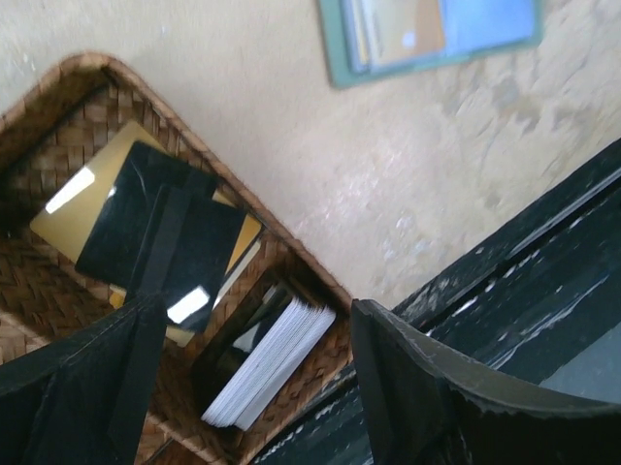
In this wrist-cam shot, is the basket near (x=84, y=63) on the left or the right side of the fingers? Answer: left
How much more forward travel do the fingers need to be level with the basket near (x=84, y=63)? In inches, please. Answer: 2.9
